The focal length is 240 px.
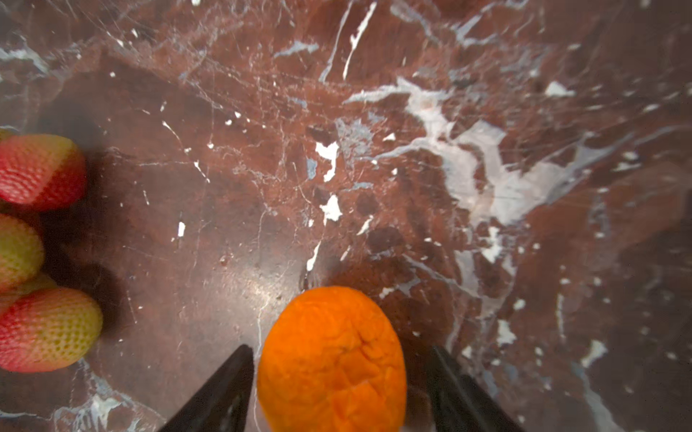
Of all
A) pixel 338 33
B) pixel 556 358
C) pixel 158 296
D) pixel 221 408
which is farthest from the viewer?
pixel 158 296

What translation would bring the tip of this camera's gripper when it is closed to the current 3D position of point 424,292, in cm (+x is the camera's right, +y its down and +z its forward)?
(3.7, -2.1, 0.7)

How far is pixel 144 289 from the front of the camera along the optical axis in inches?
5.35

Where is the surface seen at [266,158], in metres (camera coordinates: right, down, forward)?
(-0.034, -0.026, 0.118)

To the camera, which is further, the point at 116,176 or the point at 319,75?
the point at 116,176

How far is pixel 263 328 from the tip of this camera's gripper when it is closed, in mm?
42

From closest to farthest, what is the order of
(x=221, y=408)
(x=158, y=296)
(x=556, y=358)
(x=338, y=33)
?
(x=221, y=408)
(x=556, y=358)
(x=338, y=33)
(x=158, y=296)

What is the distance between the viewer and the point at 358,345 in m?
0.075

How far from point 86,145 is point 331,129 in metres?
0.152

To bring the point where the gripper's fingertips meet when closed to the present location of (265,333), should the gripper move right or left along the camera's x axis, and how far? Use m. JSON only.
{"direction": "left", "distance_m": 0.033}

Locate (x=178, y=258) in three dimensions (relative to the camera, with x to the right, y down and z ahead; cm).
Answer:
(-8.5, 2.1, 13.1)

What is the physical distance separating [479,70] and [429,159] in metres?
0.037

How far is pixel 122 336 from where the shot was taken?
0.140 metres

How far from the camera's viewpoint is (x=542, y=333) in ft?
0.298

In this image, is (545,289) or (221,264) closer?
(545,289)

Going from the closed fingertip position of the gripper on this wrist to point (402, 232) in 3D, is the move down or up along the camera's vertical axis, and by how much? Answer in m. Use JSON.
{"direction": "up", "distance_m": 0.044}

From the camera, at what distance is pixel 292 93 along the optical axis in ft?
0.378

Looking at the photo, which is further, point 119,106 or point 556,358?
point 119,106

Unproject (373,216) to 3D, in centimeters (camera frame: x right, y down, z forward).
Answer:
(1.6, 0.0, 10.6)

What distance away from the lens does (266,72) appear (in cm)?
11.9

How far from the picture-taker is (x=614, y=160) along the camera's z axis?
8.6 centimetres

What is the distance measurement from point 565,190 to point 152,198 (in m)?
0.191

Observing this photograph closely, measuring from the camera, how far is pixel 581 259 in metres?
0.088

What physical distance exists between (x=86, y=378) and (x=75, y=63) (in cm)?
18.0

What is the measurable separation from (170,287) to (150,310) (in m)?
0.018

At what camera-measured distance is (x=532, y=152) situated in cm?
9.2
